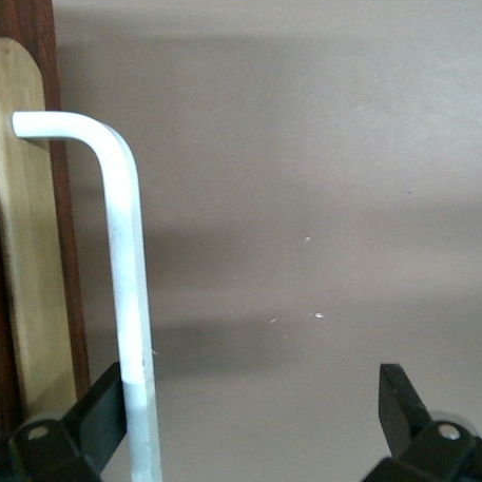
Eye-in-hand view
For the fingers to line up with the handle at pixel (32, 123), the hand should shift 69 mm left.
